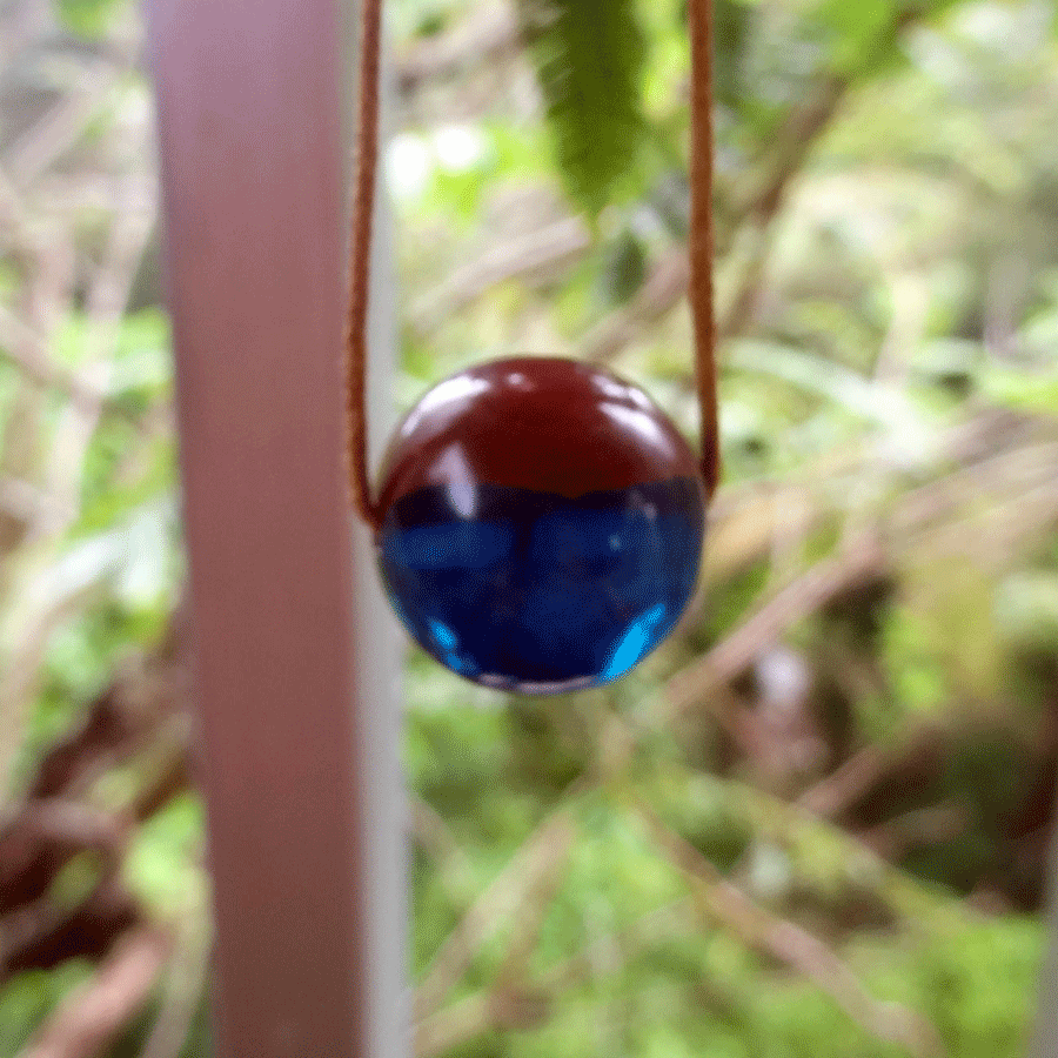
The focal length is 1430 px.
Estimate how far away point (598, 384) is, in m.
0.087
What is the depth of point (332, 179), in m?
0.124
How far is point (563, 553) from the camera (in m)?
0.083
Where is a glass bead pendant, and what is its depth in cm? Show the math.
Pixel: (538, 524)
Edge pixels: (506, 360), (571, 689)
Span in the image = sqrt((571 - 506)**2 + (689 - 360)**2) = 335 px
Actual span ~ 2.0 cm
Depth = focal length * actual span / span in the image = 1430 * 2.0 / 335 = 8.5 cm
